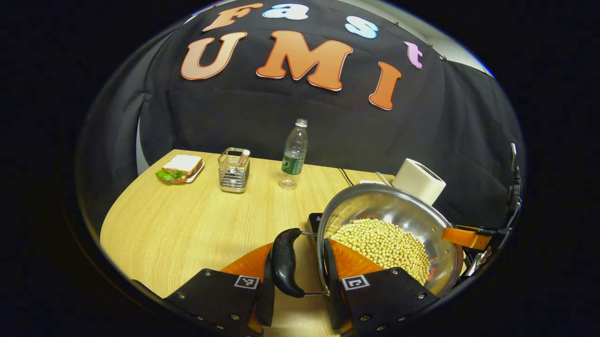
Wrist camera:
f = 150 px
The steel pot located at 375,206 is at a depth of 24.7 cm.
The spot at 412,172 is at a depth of 47.7 cm.
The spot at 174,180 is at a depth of 32.9 cm.
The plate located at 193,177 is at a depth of 38.4 cm.
